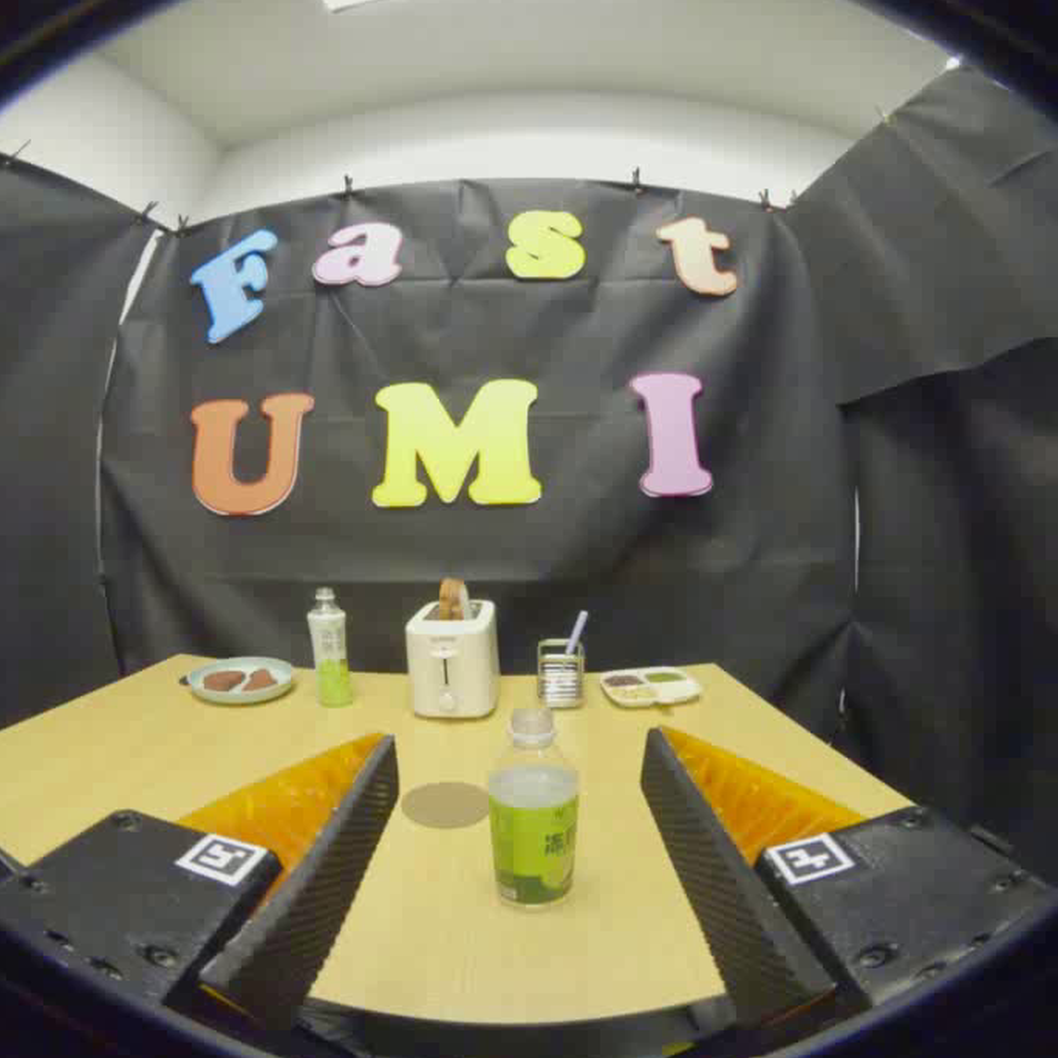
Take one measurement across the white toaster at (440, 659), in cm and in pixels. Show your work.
Actual span ≈ 12.6 cm
Edges: (408, 661), (497, 658)
Span in the image = √((497 − 408)² + (661 − 658)²) = 89 px
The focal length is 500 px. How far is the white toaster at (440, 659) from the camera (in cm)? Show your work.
Distance = focal length × actual span / span in the image = 500 × 12.6 / 89 = 70.8 cm
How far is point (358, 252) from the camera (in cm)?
98.6
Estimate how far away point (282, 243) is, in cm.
98.6
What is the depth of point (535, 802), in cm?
25.7
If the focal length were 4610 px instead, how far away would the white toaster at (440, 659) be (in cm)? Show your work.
Distance = focal length × actual span / span in the image = 4610 × 12.6 / 89 = 652.7 cm
